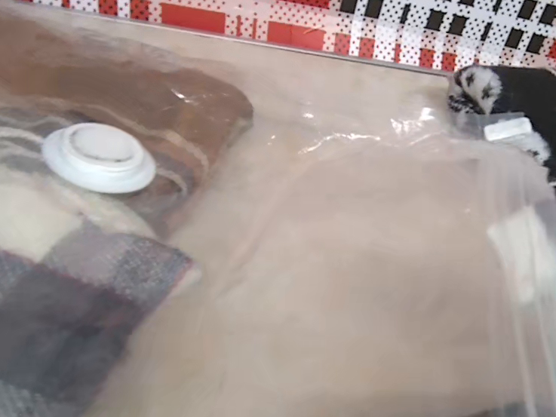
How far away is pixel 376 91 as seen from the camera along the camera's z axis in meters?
0.53

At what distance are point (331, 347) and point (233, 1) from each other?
427 millimetres

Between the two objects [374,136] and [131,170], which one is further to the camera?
[374,136]

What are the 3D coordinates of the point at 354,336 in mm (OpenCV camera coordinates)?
(48, 73, 297)

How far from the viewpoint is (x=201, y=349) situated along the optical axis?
274 millimetres

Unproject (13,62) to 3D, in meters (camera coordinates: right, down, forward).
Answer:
(-0.153, -0.077, 0.329)

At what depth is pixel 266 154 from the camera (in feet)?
1.38

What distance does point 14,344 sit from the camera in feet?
0.61

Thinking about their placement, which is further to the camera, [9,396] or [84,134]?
[84,134]

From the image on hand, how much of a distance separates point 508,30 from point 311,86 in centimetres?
30.5

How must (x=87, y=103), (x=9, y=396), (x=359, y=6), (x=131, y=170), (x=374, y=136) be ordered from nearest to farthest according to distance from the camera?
(x=9, y=396)
(x=131, y=170)
(x=87, y=103)
(x=374, y=136)
(x=359, y=6)

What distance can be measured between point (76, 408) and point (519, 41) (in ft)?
2.18

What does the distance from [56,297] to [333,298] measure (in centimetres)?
16.9

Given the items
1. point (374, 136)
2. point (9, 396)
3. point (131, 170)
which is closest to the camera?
point (9, 396)

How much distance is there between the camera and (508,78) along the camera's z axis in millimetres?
468

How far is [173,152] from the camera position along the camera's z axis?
309 mm

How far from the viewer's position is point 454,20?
635 millimetres

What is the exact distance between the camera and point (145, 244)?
9.26 inches

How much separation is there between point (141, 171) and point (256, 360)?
0.371 ft

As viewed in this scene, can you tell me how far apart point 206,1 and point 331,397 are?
461mm

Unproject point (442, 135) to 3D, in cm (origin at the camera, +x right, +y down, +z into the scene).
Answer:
(16.5, -6.6, 49.9)

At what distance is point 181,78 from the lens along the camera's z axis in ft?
1.21
